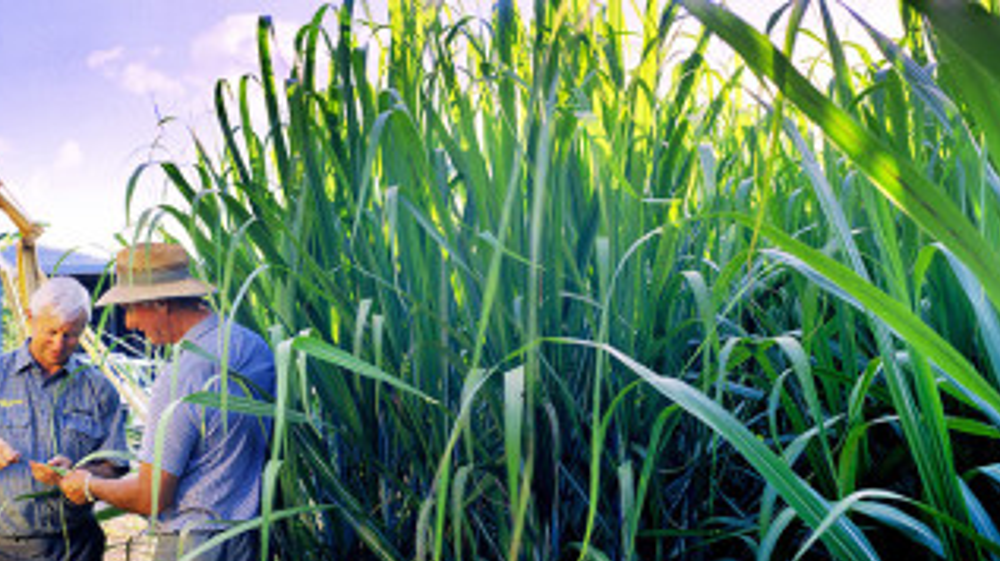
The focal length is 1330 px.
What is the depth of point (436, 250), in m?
3.072
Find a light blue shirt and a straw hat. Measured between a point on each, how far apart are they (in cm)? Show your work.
Light blue shirt: pixel (212, 430), depth ≈ 430.1 cm
Straw hat: pixel (152, 275), depth ≈ 449.4 cm
Offset in the image plane ≈ 56.7 cm
Depth offset = 449.4 - 430.1 = 19.3 cm
Distance = √(offset in the image plane² + depth offset²) = √(56.7² + 19.3²) = 59.9 cm
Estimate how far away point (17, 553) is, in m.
5.016
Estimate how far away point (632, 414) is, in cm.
298.4
